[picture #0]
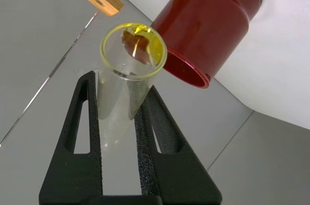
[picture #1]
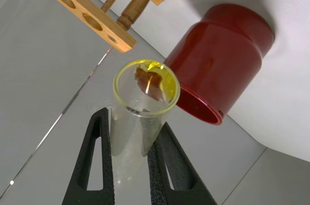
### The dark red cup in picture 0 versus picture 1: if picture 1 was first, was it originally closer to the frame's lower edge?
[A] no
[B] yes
B

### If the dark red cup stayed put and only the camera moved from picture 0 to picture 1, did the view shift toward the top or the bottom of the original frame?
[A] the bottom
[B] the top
B

